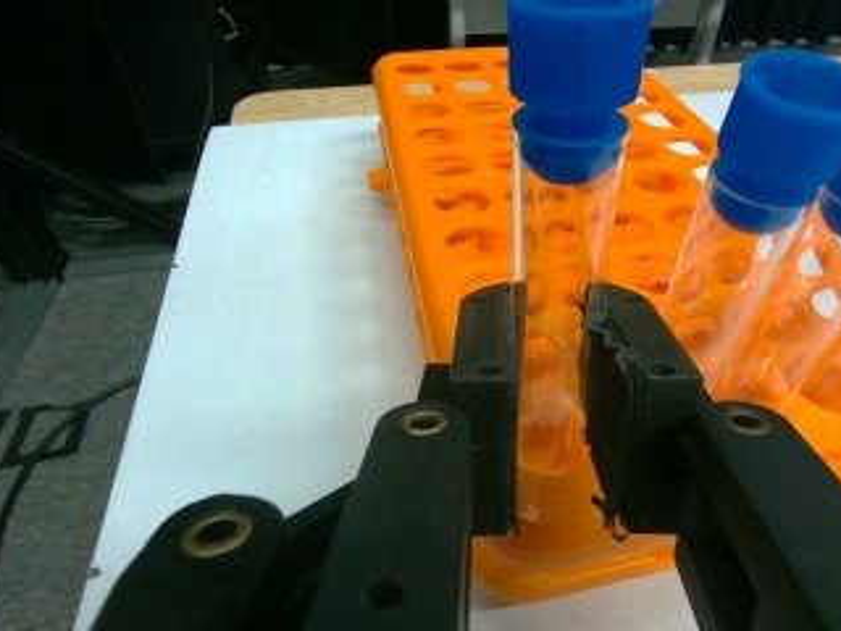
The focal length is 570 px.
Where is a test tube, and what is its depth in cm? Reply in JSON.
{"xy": [805, 103], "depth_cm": 6.8}
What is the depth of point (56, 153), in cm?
108.9
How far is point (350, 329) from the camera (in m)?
0.205
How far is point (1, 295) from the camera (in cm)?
110.1
